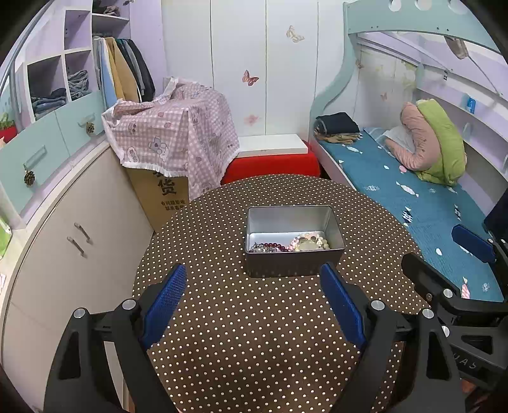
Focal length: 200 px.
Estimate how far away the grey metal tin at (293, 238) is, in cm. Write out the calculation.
Actual span ~ 11.8 cm
Endpoints: (293, 205), (295, 276)
Apparent span = sqrt((295 - 293)**2 + (276 - 205)**2) = 71 px
Depth = focal length * actual span / apparent span = 200 * 11.8 / 71 = 33.2 cm
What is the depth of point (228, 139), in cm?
132.5
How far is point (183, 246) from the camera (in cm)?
36.2
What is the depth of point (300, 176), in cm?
51.9
